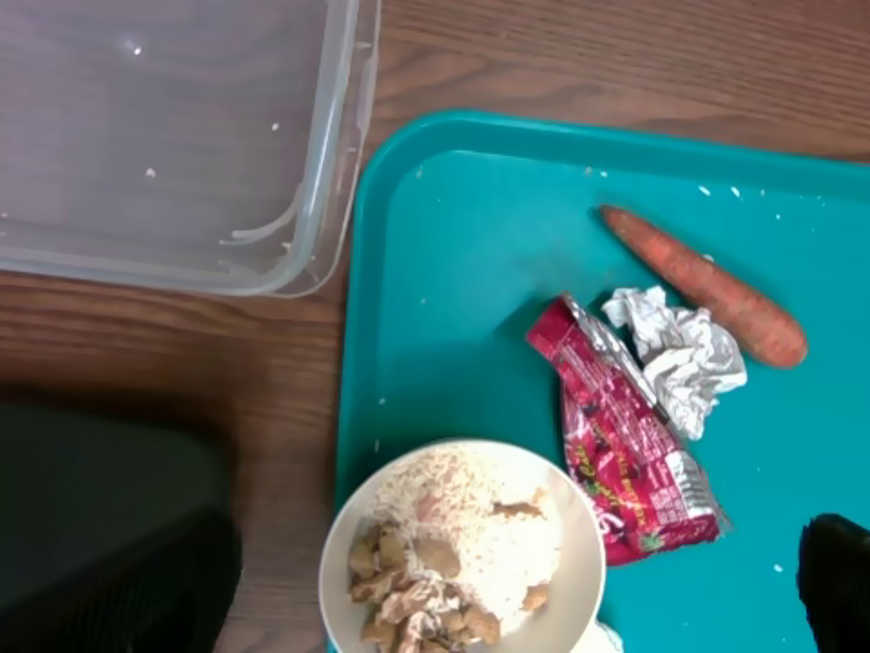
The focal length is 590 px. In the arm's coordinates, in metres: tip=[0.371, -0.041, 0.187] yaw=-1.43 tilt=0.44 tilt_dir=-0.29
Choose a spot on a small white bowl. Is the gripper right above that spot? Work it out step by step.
Small white bowl: pixel (466, 555)
Going straight down, the gripper lands at: (443, 375)
Error right in the image: about 0.010 m
Error up in the image: about -0.080 m
Image right, in the arm's axes = (cos(yaw), sin(yaw)) = (cos(-1.43), sin(-1.43)) = (0.140, -0.990)
Image up, in the arm's axes = (-sin(yaw), cos(yaw)) = (0.990, 0.140)
Move = error right * image right + error up * image up = 0.010 * (0.140, -0.990) + (-0.080) * (0.990, 0.140) = (-0.078, -0.021) m
New position = tip + move = (0.371, -0.041) + (-0.078, -0.021) = (0.293, -0.062) m
Length of the move = sqrt((-0.078)^2 + (-0.021)^2) = 0.081 m
Lined up (within 0.02 m)? 0.081 >= 0.02, so no
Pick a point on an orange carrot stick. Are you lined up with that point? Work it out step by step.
Orange carrot stick: pixel (702, 298)
Going straight down, the gripper lands at: (443, 375)
Error right in the image: about 0.122 m
Error up in the image: about 0.038 m
Image right, in the arm's axes = (cos(yaw), sin(yaw)) = (cos(-1.43), sin(-1.43)) = (0.140, -0.990)
Image up, in the arm's axes = (-sin(yaw), cos(yaw)) = (0.990, 0.140)
Move = error right * image right + error up * image up = 0.122 * (0.140, -0.990) + 0.038 * (0.990, 0.140) = (0.055, -0.115) m
New position = tip + move = (0.371, -0.041) + (0.055, -0.115) = (0.426, -0.156) m
Length of the move = sqrt(0.055^2 + (-0.115)^2) = 0.127 m
Lined up (within 0.02 m)? 0.127 >= 0.02, so no
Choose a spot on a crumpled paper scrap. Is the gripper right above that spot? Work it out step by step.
Crumpled paper scrap: pixel (676, 354)
Going straight down, the gripper lands at: (443, 375)
Error right in the image: about 0.101 m
Error up in the image: about 0.013 m
Image right, in the arm's axes = (cos(yaw), sin(yaw)) = (cos(-1.43), sin(-1.43)) = (0.140, -0.990)
Image up, in the arm's axes = (-sin(yaw), cos(yaw)) = (0.990, 0.140)
Move = error right * image right + error up * image up = 0.101 * (0.140, -0.990) + 0.013 * (0.990, 0.140) = (0.027, -0.098) m
New position = tip + move = (0.371, -0.041) + (0.027, -0.098) = (0.398, -0.139) m
Length of the move = sqrt(0.027^2 + (-0.098)^2) = 0.102 m
Lined up (within 0.02 m)? 0.102 >= 0.02, so no
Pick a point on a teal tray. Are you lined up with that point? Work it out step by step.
Teal tray: pixel (466, 236)
Going straight down, the gripper lands at: (443, 375)
Error right in the image: about 0.011 m
Error up in the image: about 0.066 m
Image right, in the arm's axes = (cos(yaw), sin(yaw)) = (cos(-1.43), sin(-1.43)) = (0.140, -0.990)
Image up, in the arm's axes = (-sin(yaw), cos(yaw)) = (0.990, 0.140)
Move = error right * image right + error up * image up = 0.011 * (0.140, -0.990) + 0.066 * (0.990, 0.140) = (0.067, -0.002) m
New position = tip + move = (0.371, -0.041) + (0.067, -0.002) = (0.438, -0.043) m
Length of the move = sqrt(0.067^2 + (-0.002)^2) = 0.067 m
Lined up (within 0.02 m)? 0.067 >= 0.02, so no
